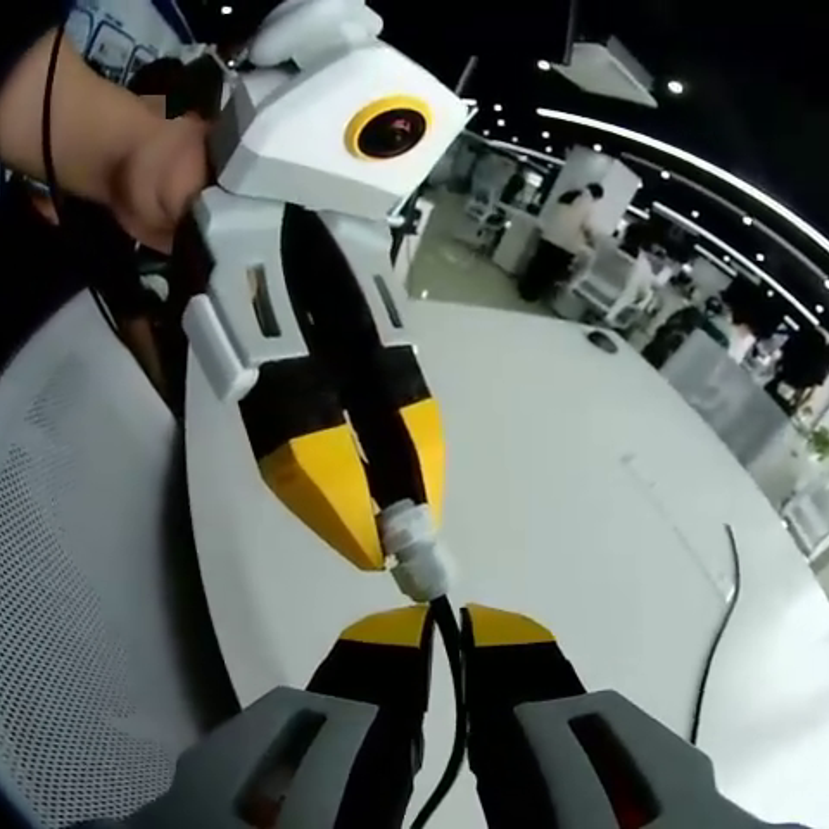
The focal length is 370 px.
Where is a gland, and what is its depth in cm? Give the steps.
Pixel: (415, 546)
Edge pixels: (392, 561), (440, 541)
Apparent span = √((440 − 392)² + (561 − 541)²) = 52 px
True span ≈ 1.6 cm
Depth = focal length × true span ÷ apparent span = 370 × 1.6 ÷ 52 = 11.4 cm
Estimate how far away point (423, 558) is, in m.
0.106
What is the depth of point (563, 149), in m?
3.930
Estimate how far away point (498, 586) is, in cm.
30.4
